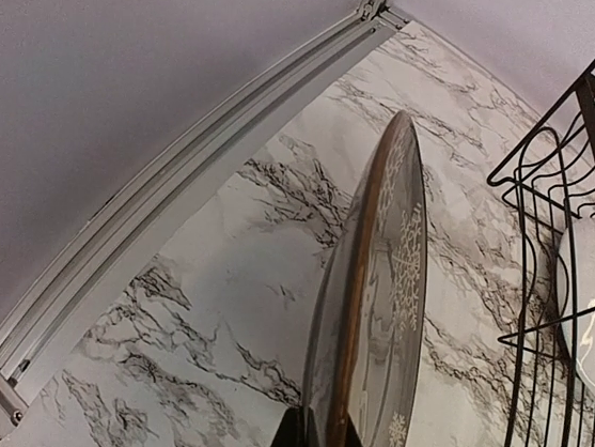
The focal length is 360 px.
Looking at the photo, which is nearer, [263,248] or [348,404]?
[348,404]

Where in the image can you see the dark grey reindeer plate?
(376,313)

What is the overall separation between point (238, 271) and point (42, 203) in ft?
0.493

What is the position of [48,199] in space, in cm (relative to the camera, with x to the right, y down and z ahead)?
(-17.6, -1.8, 21.4)

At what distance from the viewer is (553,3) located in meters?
0.326

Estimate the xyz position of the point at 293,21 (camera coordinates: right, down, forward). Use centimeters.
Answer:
(-0.7, -22.3, 35.9)

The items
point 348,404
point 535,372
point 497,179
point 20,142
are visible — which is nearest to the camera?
point 348,404

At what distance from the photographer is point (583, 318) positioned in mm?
244

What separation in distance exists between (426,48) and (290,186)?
29.7cm

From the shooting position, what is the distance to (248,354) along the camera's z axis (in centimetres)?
22.5

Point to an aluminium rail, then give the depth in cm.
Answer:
[179, 185], 27.6 cm

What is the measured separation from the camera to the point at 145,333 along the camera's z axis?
0.217 meters

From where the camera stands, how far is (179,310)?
228mm

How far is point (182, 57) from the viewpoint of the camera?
25.1cm

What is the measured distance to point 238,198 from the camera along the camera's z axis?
0.271 meters

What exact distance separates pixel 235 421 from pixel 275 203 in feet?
0.523

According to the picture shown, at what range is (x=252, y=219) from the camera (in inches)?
10.48

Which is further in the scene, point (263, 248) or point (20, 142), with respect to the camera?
point (263, 248)

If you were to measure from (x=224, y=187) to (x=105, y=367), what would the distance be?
0.514 ft
